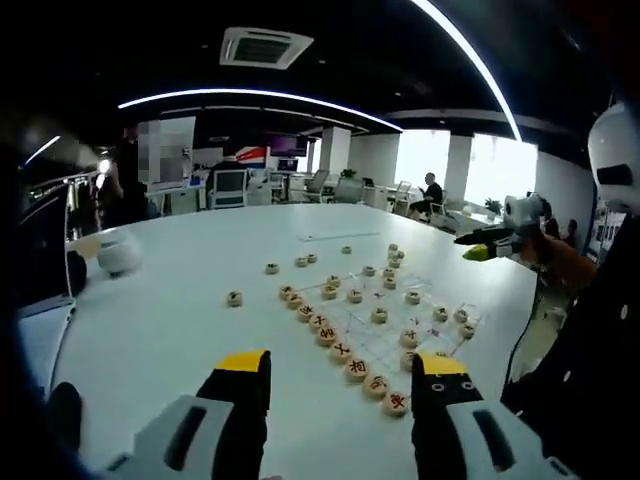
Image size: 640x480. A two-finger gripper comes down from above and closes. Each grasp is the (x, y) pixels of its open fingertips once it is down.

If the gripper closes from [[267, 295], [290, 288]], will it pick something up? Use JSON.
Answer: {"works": false, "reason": "off_balance"}

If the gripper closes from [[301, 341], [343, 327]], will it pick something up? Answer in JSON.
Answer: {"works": true}

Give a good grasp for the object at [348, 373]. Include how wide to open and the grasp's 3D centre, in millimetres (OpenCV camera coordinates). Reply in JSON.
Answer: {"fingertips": [[314, 346], [341, 333]], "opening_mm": 44, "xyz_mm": [-9, 103, 254]}

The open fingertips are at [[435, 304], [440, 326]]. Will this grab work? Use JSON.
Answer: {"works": true}

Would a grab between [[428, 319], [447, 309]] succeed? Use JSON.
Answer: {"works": true}

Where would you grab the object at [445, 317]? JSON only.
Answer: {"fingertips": [[427, 310], [452, 320]]}

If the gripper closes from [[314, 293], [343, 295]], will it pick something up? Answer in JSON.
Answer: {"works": true}

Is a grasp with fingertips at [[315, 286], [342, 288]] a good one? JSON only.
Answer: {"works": false, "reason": "slips"}

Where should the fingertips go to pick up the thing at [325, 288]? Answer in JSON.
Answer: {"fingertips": [[315, 292], [342, 294]]}

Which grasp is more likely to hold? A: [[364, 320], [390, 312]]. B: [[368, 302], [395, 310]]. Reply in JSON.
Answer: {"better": "A", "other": "misses"}

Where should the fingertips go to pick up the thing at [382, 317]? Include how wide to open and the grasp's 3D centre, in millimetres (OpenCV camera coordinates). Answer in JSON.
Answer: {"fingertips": [[364, 313], [393, 320]], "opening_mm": 46, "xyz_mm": [66, 89, 306]}

